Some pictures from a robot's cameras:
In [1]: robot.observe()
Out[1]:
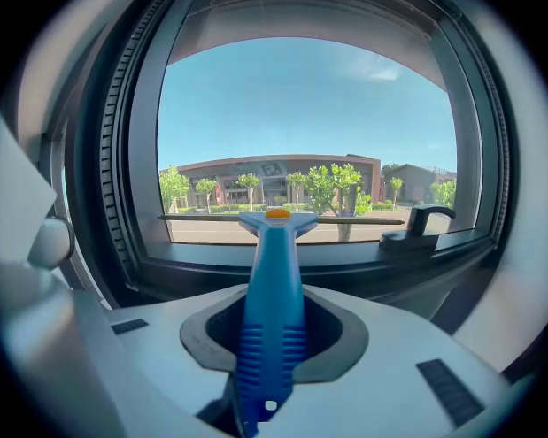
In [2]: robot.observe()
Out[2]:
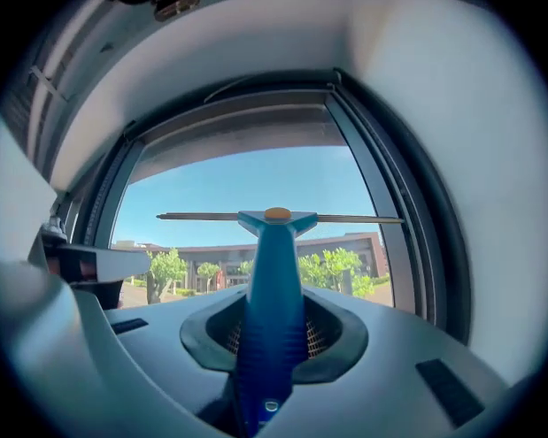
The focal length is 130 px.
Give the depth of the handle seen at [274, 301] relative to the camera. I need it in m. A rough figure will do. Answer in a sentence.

It's about 0.07 meters away.

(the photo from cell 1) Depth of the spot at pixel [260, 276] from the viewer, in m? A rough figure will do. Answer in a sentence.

The depth is 0.08 meters.

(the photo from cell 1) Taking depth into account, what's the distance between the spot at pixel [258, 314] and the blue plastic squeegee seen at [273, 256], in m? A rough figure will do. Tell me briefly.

Best guess: 0.04 meters.

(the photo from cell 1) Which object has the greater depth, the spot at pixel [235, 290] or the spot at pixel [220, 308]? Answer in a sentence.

The spot at pixel [235, 290] is the more distant one.

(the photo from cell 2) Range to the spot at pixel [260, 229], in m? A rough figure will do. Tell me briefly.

Approximately 0.11 meters.

